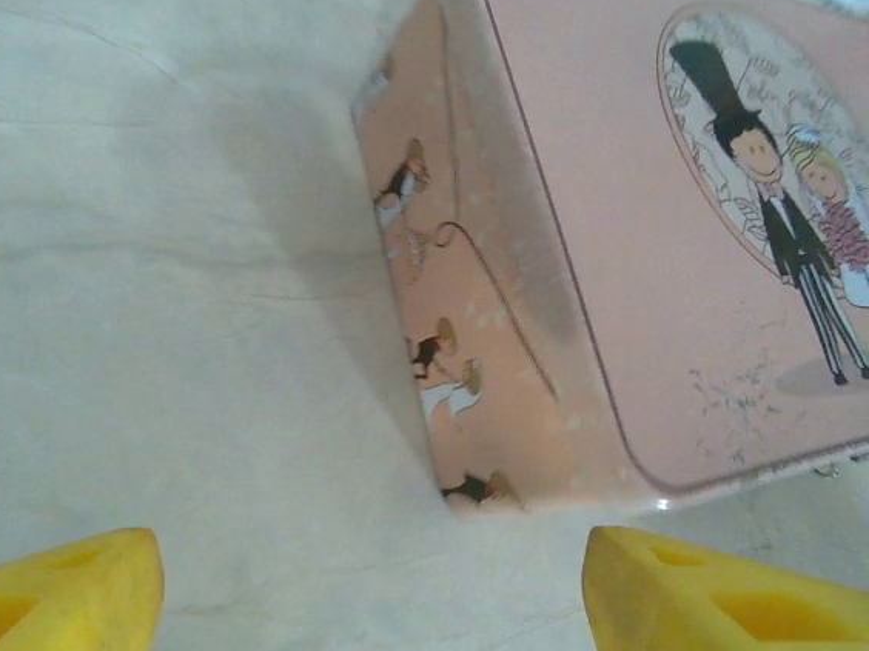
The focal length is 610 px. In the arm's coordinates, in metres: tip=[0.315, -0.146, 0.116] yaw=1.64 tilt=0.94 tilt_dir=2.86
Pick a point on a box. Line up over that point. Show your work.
Box: pixel (617, 154)
Spot straight below the gripper: (229, 577)
Error right in the picture ≈ 0.079 m
Error up in the picture ≈ 0.107 m
Picture right, in the arm's axes = (cos(yaw), sin(yaw)) = (cos(1.64), sin(1.64)) = (-0.069, 0.998)
Picture up, in the arm's axes = (-sin(yaw), cos(yaw)) = (-0.998, -0.069)
Move = error right × picture right + error up × picture up = 0.079 × (-0.069, 0.998) + 0.107 × (-0.998, -0.069) = (-0.112, 0.071) m
Goal = tip + move = (0.315, -0.146) + (-0.112, 0.071) = (0.203, -0.075) m
Length of the move = √((-0.112)² + 0.071²) = 0.133 m
Lined up before moving (within 0.02 m)? 0.133 ≥ 0.02, so no
